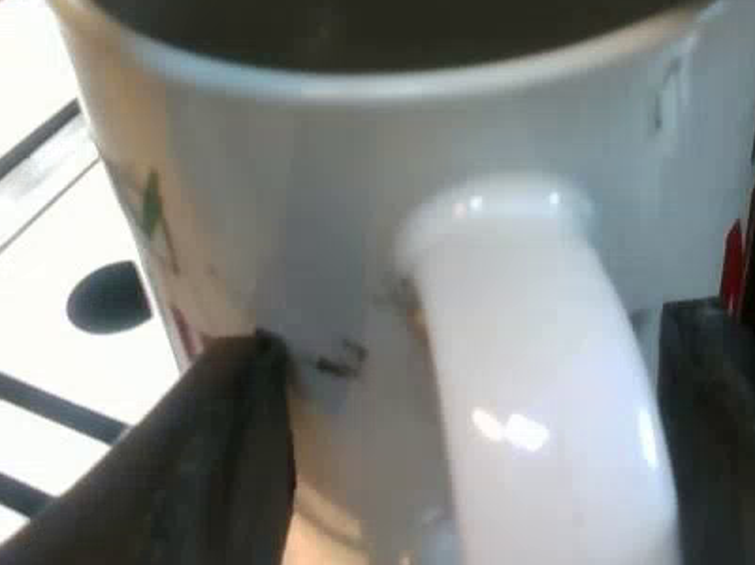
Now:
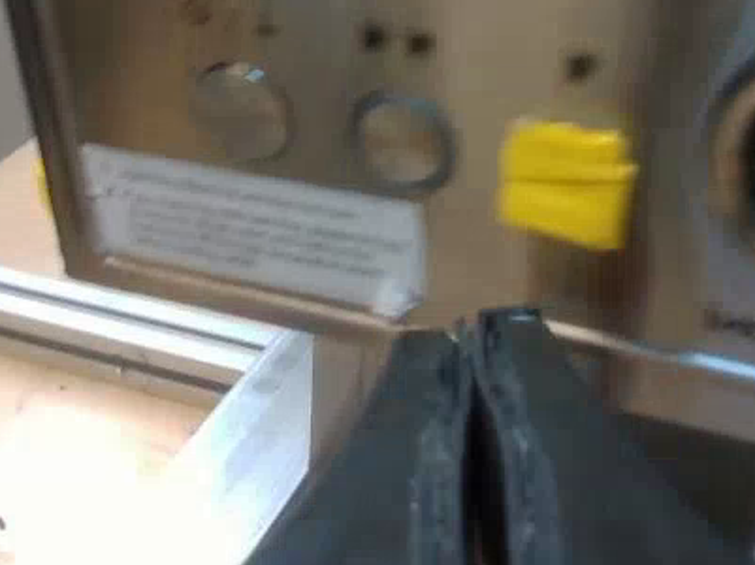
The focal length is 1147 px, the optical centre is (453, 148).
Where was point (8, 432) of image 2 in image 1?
out of view
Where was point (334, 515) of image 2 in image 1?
on the gripper
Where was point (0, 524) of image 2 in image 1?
out of view
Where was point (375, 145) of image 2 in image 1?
out of view
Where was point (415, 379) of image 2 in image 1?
on the gripper
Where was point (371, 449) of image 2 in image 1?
on the gripper
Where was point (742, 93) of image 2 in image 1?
out of view
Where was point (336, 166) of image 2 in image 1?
out of view
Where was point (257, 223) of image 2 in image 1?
out of view
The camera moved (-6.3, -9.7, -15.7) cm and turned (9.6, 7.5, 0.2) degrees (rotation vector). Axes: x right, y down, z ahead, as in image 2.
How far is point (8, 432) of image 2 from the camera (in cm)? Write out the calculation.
Same point in image 1: out of view, so can't triangulate
Depth by eye ≈ 52.3 cm
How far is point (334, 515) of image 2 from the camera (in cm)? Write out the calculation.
Same point in image 1: it moves with the camera, so can't triangulate
Depth by eye ≈ 8.3 cm
